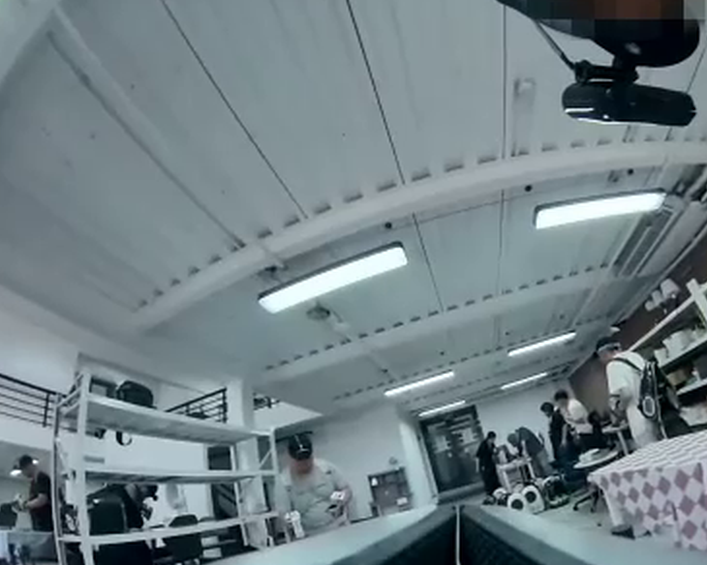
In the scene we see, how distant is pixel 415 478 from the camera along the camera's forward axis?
4659 millimetres

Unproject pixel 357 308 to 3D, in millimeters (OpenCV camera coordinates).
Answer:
(37, 288, 3346)

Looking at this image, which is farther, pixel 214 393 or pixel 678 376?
pixel 214 393

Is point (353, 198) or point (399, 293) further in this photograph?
point (399, 293)

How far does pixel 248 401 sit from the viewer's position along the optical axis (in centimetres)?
364.4

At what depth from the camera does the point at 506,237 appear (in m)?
2.57

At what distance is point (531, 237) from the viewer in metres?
2.57

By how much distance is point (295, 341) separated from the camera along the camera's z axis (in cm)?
372.3

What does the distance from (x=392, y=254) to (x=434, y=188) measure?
0.54 m

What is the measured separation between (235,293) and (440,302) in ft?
7.27

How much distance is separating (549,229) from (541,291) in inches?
43.94

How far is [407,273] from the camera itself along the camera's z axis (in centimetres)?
293.6

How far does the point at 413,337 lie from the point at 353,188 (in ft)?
7.32

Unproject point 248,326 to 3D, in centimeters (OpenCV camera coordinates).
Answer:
(-115.8, 44.0, 331.6)

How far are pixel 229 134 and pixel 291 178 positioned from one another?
18.34 inches

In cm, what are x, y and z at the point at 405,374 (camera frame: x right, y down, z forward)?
(86.2, 158.7, 487.5)

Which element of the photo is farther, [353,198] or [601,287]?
[601,287]

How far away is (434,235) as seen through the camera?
8.326ft

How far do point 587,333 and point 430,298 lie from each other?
3360 millimetres

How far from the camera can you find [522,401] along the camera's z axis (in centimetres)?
485.2

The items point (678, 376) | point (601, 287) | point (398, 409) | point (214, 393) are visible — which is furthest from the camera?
point (214, 393)

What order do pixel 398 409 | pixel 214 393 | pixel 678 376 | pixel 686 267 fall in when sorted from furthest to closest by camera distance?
pixel 214 393, pixel 398 409, pixel 686 267, pixel 678 376

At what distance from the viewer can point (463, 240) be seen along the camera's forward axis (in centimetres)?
261.5
